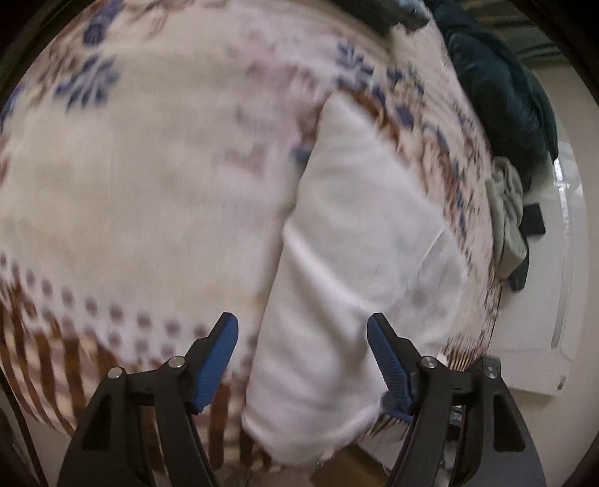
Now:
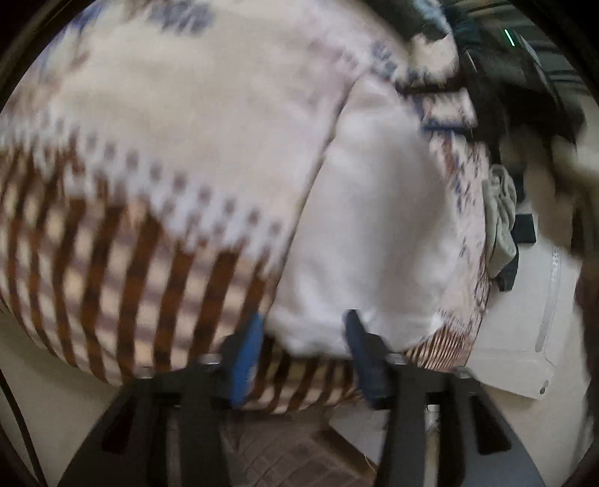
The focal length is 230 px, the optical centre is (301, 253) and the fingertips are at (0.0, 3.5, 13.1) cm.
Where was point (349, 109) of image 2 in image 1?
[315, 152]
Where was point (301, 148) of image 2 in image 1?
[248, 233]
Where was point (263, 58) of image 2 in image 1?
[185, 113]
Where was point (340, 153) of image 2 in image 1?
[306, 220]
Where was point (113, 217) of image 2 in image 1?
[72, 351]
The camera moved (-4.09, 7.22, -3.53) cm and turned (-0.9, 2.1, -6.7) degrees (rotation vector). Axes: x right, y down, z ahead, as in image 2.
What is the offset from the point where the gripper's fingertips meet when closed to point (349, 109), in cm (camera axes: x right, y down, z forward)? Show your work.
Match in image 1: (315, 152)
Lens distortion: too large to triangulate
Depth by eye ≈ 19.9 cm
Right of the camera ≈ 4.9 cm
Down from the camera ≈ -14.8 cm
From the fingertips = (right, down, depth) − fingertips = (4.9, -14.8, 19.9) − (0.0, 3.5, 13.1) = (4.9, -18.3, 6.8) cm
Is that point where the fingertips would close? no
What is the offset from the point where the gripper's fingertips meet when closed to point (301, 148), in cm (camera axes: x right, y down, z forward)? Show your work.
Match in image 1: (248, 233)
Lens distortion: too large to triangulate
Depth by eye ≈ 19.1 cm
Right of the camera ≈ 0.1 cm
Down from the camera ≈ -9.4 cm
From the fingertips = (right, down, depth) − fingertips = (0.1, -9.4, 19.1) − (0.0, 3.5, 13.1) = (0.1, -12.9, 6.0) cm
Is that point where the fingertips would close? no
